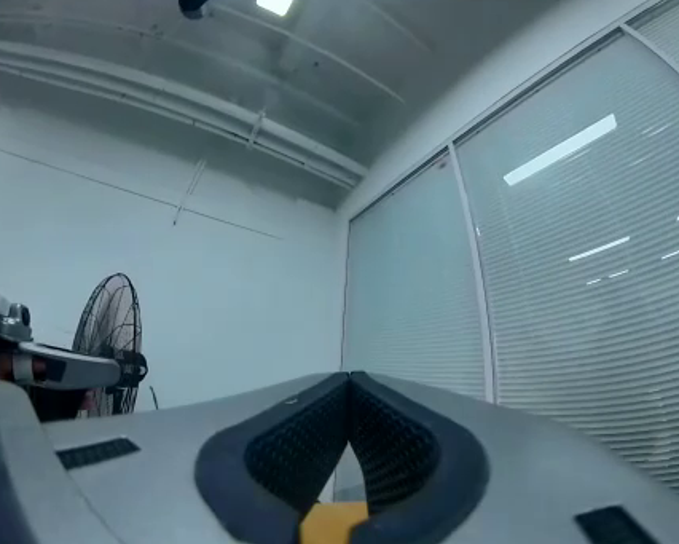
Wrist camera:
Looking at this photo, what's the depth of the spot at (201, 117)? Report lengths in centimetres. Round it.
Maybe 154cm.
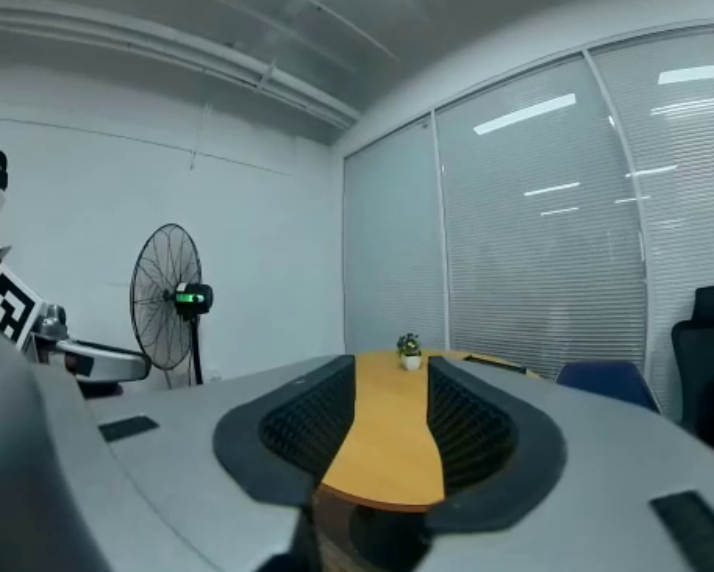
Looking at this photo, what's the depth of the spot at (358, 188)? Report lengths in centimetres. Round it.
Maybe 212cm.
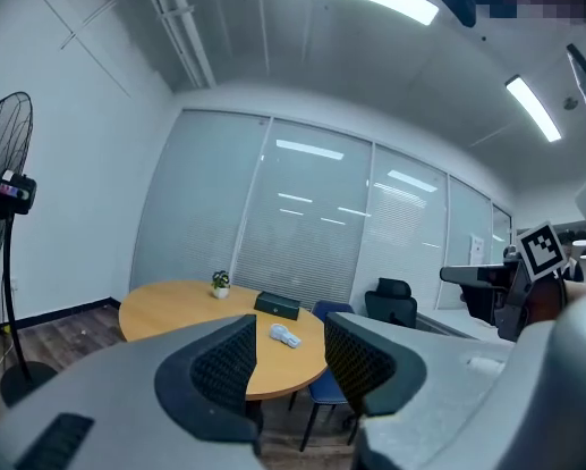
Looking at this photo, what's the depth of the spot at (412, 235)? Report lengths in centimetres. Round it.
Maybe 159cm.
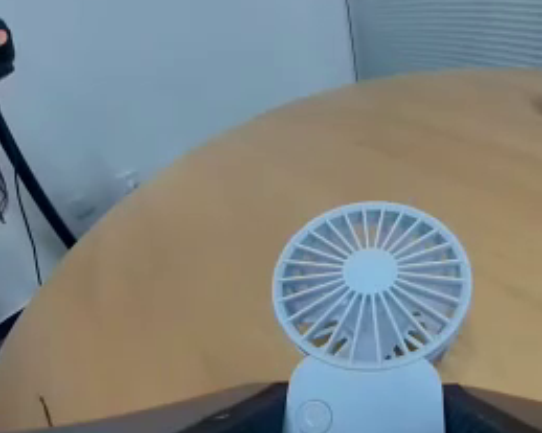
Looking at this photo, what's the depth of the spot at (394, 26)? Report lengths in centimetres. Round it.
Maybe 106cm.
